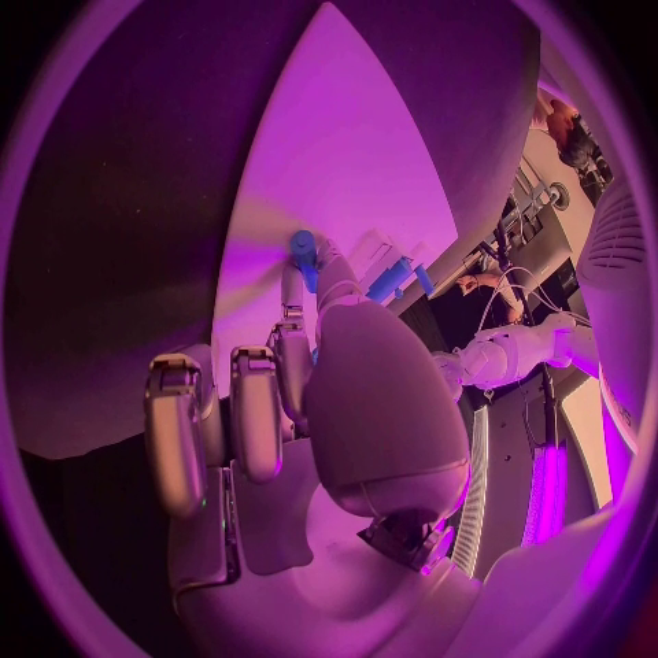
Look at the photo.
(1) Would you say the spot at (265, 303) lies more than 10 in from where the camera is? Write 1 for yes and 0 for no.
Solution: 0
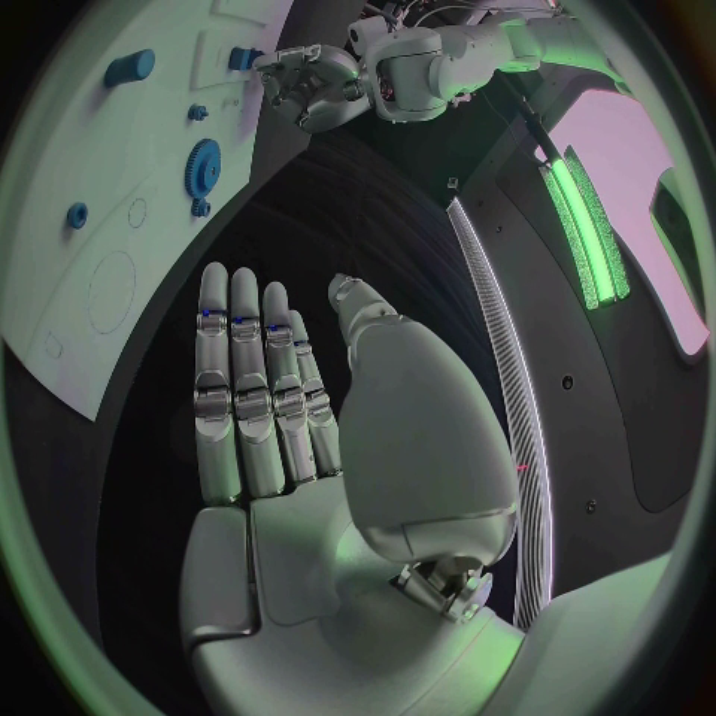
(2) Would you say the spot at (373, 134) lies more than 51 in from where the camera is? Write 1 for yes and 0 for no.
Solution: 1
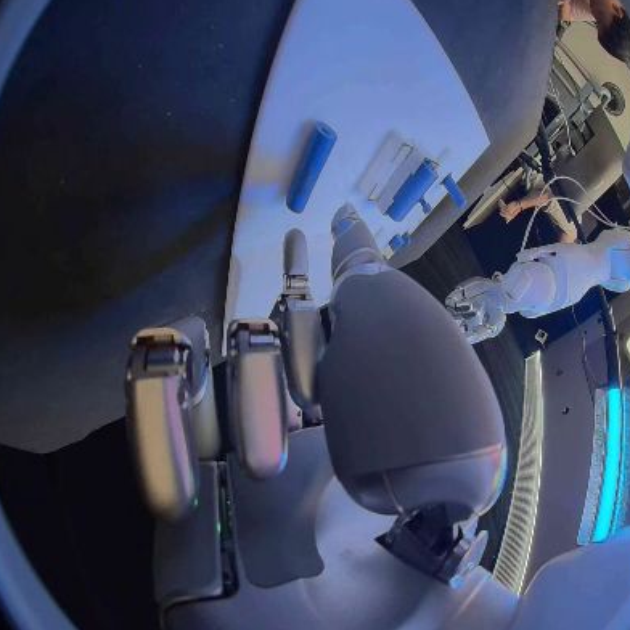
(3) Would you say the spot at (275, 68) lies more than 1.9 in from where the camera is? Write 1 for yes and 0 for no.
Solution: 1
